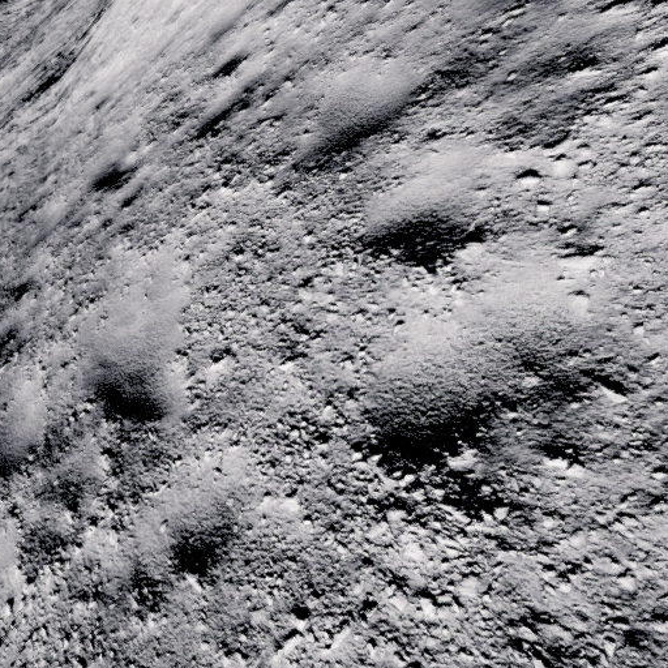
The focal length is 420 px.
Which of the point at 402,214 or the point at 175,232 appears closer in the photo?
the point at 402,214

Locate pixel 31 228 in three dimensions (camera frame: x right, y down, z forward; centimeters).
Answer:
(-532, -185, 691)

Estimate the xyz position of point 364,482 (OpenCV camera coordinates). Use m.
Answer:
(0.13, 0.66, 1.92)

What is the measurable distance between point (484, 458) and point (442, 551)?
1.26ft

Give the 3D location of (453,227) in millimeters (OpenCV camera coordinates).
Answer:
(620, -564, 2213)

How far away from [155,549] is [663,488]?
92.7 inches

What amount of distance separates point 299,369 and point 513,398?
1.10 m

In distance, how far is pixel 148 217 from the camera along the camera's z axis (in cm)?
420

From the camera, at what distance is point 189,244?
348 centimetres

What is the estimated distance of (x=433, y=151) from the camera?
249 cm

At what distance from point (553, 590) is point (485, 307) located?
1.08m

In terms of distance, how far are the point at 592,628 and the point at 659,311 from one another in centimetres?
109

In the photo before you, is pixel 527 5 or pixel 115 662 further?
pixel 527 5

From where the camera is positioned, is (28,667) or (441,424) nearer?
(441,424)

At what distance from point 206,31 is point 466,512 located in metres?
7.07

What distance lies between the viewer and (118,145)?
6058 mm

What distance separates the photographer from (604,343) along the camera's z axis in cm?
167

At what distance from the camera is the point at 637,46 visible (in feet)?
6.86

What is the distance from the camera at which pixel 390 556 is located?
69.0 inches

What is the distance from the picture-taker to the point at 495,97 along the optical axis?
2.42 meters

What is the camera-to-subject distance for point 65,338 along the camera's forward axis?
156 inches

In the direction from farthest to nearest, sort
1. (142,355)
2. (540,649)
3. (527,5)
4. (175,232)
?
(175,232) → (142,355) → (527,5) → (540,649)

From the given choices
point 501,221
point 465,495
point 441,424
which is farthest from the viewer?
point 501,221
